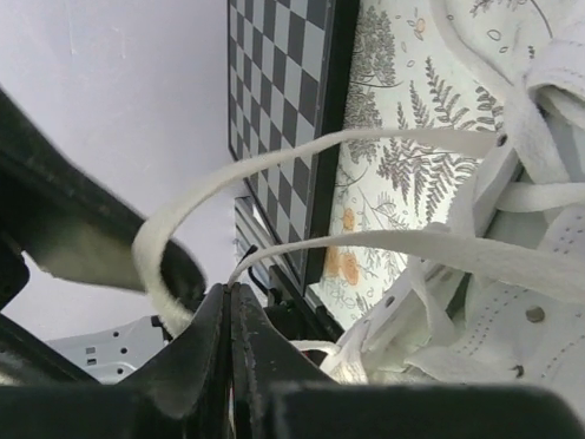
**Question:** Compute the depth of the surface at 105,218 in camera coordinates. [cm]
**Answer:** 11.1 cm

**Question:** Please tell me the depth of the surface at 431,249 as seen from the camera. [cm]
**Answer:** 12.9 cm

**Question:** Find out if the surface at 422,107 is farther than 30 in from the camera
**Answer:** no

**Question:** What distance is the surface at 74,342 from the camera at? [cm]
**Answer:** 44.7 cm

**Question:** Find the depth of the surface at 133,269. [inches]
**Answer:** 4.6 in

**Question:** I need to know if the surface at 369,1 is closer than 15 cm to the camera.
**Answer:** no

